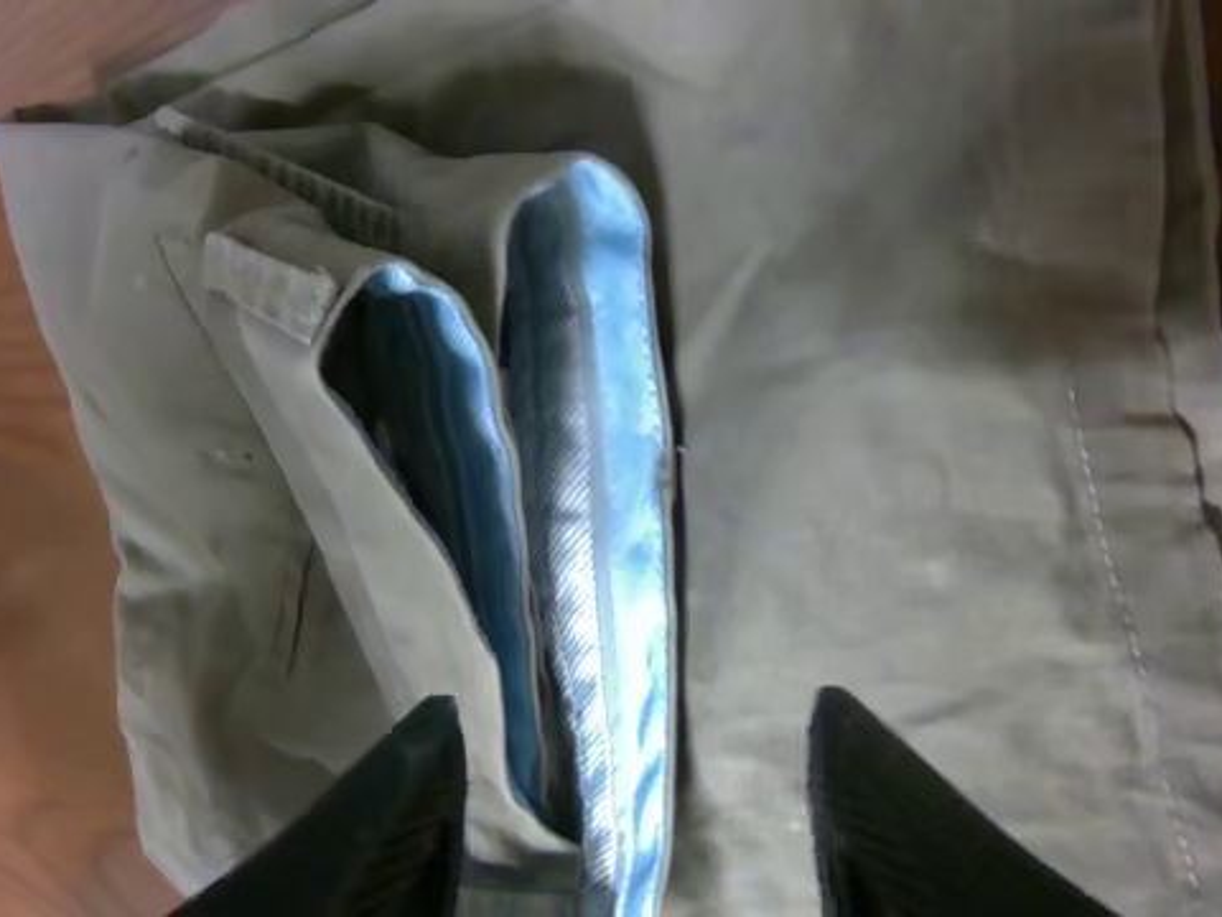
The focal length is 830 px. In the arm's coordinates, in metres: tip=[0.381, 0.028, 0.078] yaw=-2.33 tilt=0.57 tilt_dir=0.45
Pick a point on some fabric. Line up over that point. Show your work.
Fabric: at (973, 538)
Going straight down, the gripper lands at: (852, 540)
Offset right in the picture ≈ 0.022 m
Offset up in the picture ≈ 0.004 m
Picture right, in the arm's axes = (cos(yaw), sin(yaw)) = (cos(-2.33), sin(-2.33)) = (-0.688, -0.725)
Picture up, in the arm's axes = (-sin(yaw), cos(yaw)) = (0.725, -0.688)
Move = offset right × picture right + offset up × picture up = 0.022 × (-0.688, -0.725) + 0.004 × (0.725, -0.688) = (-0.012, -0.019) m
Goal = tip + move = (0.381, 0.028) + (-0.012, -0.019) = (0.369, 0.009) m
Distance to move = √((-0.012)² + (-0.019)²) = 0.022 m
Already lined up (within 0.02 m)? 0.022 ≥ 0.02, so no
